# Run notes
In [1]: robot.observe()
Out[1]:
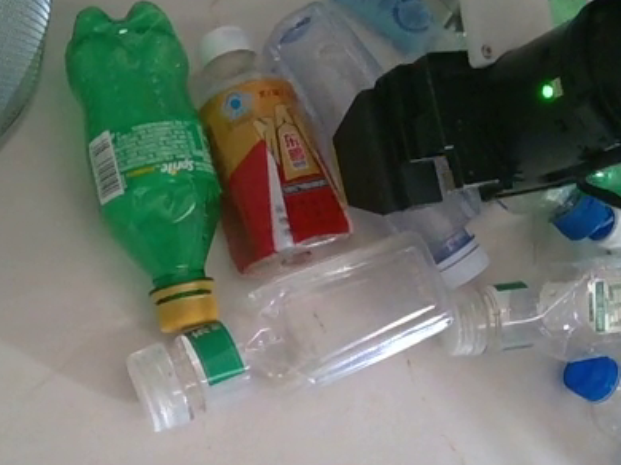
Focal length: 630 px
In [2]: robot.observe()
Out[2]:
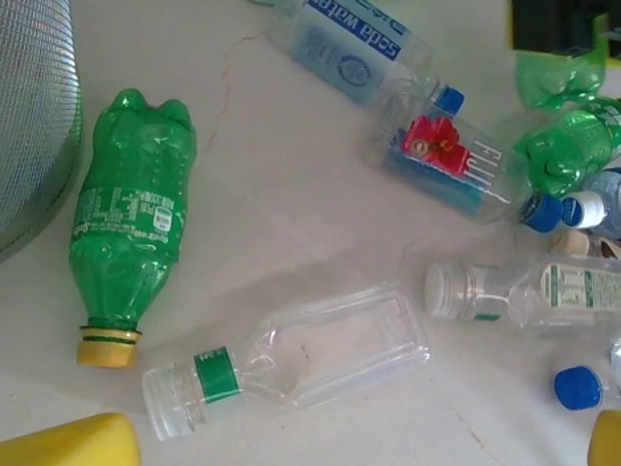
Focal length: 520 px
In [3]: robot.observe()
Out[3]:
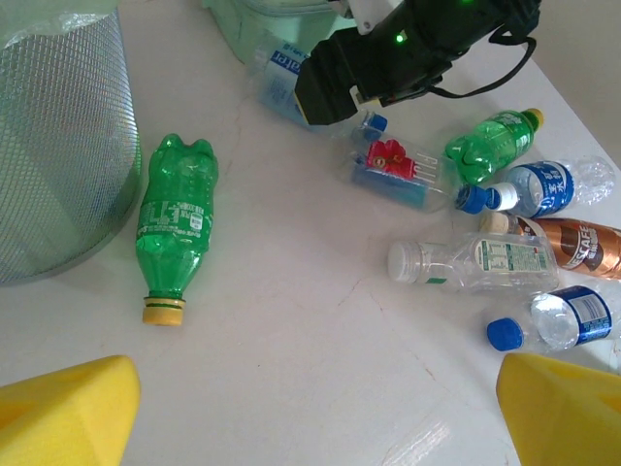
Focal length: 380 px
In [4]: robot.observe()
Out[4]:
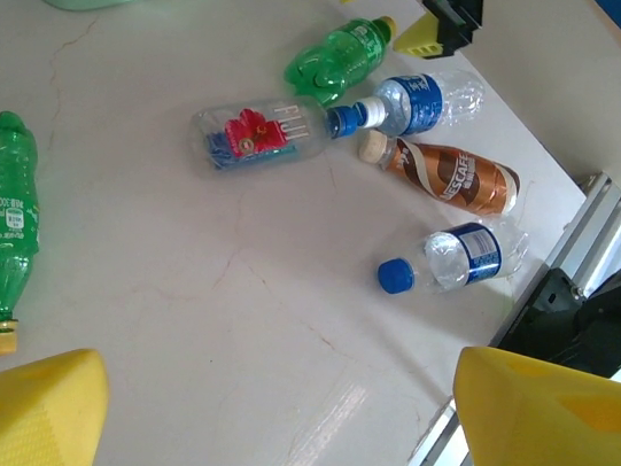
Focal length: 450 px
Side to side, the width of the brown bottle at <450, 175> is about 5cm.
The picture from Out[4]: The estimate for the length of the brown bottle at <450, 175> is 17cm.
